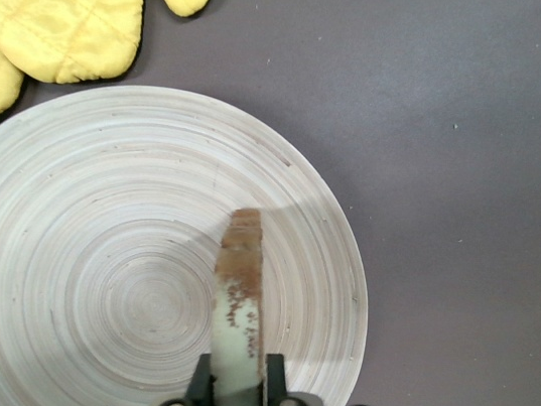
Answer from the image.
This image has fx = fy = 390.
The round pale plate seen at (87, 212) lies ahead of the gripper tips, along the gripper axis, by 11.0 cm.
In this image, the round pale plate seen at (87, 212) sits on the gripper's left.
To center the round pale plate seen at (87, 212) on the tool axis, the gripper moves 11.1 cm to the left and 6.2 cm up.
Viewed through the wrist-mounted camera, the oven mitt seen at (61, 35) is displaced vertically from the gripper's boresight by 17.6 cm up.
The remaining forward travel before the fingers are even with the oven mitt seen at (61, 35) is 10.7 cm.
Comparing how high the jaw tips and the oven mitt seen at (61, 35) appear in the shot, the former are lower.
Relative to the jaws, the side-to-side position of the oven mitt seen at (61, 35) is 12.0 cm to the left.
